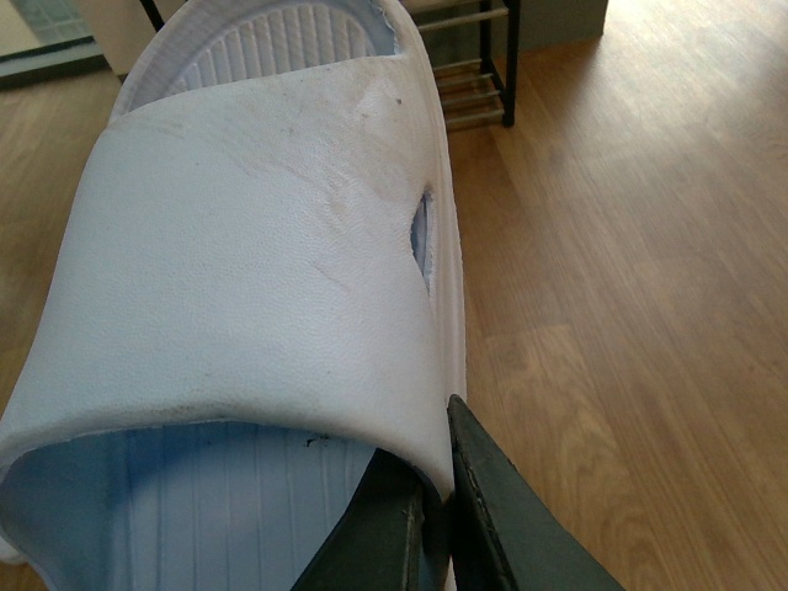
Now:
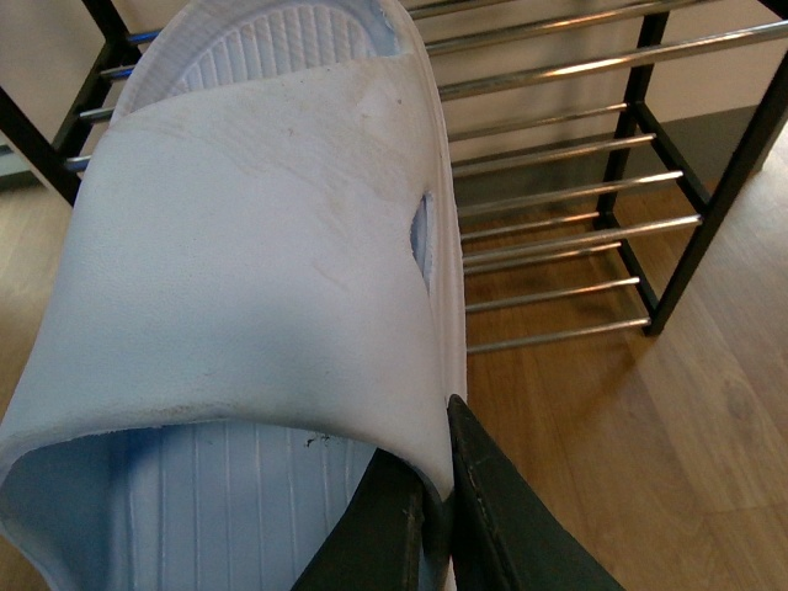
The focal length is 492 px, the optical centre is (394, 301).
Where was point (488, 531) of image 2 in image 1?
on the gripper
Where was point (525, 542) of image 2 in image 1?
on the gripper
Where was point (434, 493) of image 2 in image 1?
on the gripper
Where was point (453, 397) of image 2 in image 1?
on the gripper
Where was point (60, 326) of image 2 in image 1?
on the gripper
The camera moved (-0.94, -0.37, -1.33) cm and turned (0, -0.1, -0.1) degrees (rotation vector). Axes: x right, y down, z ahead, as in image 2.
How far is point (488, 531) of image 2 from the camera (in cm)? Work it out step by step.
Same point in image 1: it moves with the camera, so can't triangulate
Depth ≈ 6.5 cm
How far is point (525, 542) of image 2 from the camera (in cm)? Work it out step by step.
Same point in image 1: it moves with the camera, so can't triangulate
Depth ≈ 6.2 cm
